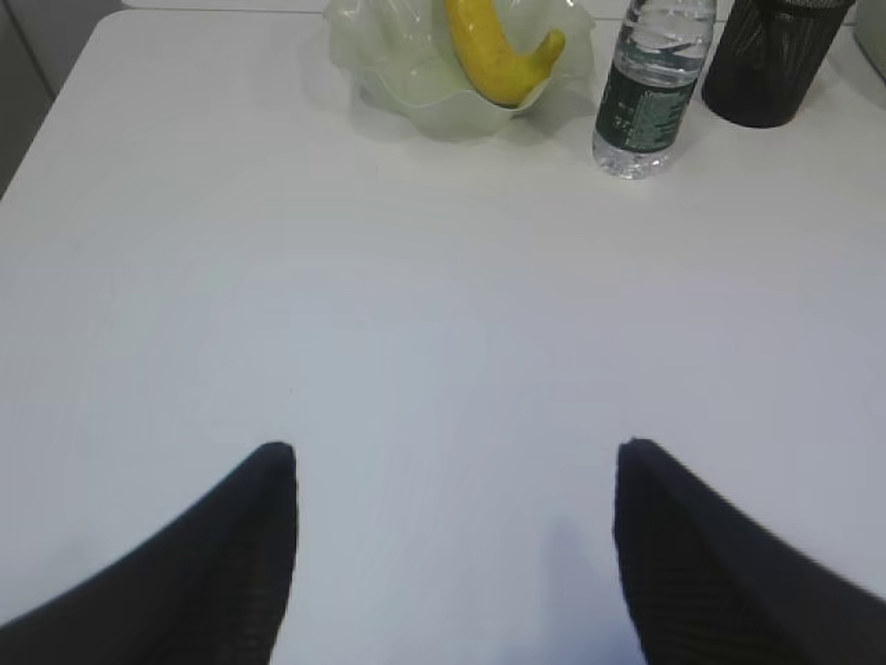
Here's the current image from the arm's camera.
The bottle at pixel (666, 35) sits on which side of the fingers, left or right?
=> right
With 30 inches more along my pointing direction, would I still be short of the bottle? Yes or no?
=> no
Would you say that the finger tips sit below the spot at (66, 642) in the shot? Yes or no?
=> no
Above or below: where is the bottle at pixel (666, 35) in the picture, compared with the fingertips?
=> above
